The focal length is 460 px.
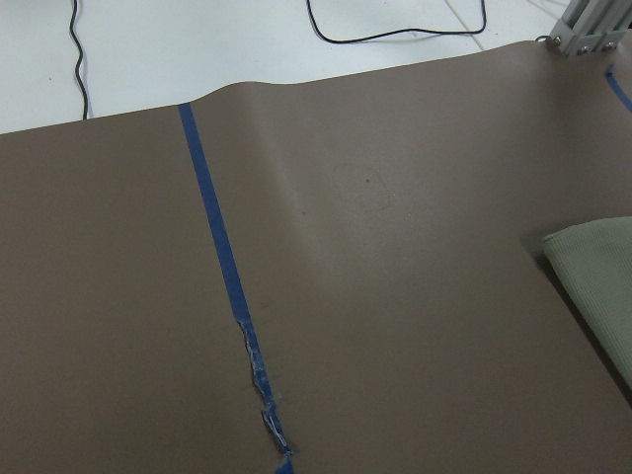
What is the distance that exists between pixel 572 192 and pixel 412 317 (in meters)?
0.182

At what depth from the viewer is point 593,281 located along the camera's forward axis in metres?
0.324

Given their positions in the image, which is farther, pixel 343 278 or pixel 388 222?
pixel 388 222

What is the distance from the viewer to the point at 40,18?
578 millimetres

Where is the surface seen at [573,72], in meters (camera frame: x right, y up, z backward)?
(0.250, 0.163, -0.446)

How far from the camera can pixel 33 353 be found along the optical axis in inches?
10.81

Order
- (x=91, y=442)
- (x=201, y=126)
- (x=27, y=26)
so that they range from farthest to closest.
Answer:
1. (x=27, y=26)
2. (x=201, y=126)
3. (x=91, y=442)

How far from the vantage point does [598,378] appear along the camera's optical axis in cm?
29.4

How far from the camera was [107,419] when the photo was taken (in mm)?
260

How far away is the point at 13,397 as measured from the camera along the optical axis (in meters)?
0.261

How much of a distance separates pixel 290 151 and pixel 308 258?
3.81 inches

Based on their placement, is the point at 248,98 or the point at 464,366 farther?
the point at 248,98

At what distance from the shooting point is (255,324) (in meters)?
0.295

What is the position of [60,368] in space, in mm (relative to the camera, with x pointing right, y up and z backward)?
(-151, -77, -271)

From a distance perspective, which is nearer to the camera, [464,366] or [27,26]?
[464,366]

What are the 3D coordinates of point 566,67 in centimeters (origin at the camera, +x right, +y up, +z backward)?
(24.4, 16.9, -44.8)

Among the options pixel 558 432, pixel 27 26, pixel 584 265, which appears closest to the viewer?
pixel 558 432

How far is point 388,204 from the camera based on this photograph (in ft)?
1.147

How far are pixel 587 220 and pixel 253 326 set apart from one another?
0.882ft

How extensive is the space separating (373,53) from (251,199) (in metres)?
0.359

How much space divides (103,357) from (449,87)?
35.8 centimetres

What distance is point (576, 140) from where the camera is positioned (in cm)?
40.0

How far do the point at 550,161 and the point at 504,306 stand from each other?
14.9 centimetres
